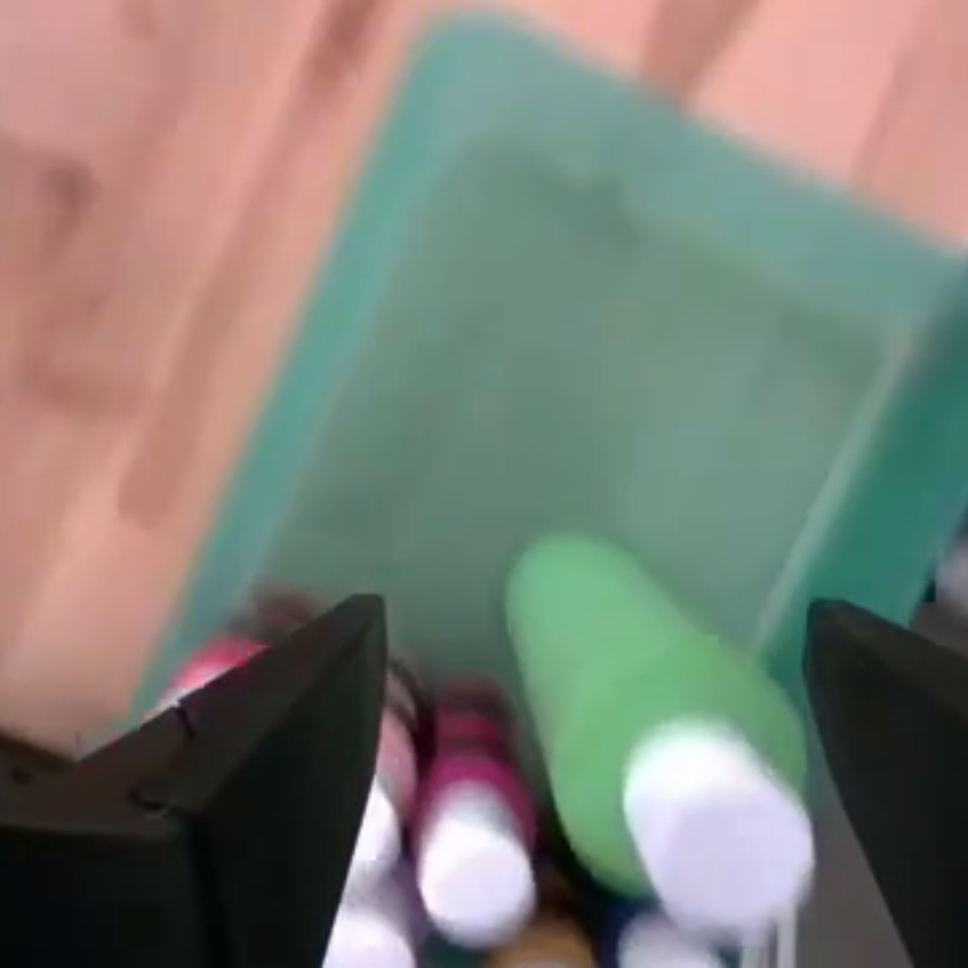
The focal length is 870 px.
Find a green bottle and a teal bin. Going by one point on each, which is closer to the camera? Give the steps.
Green bottle: pixel (627, 684), depth: about 16.8 cm
Teal bin: pixel (668, 350), depth: about 29.5 cm
Comparison: 16.8 < 29.5
Answer: green bottle
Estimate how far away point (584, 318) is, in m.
0.291
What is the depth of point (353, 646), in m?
0.089
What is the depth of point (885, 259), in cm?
29.8
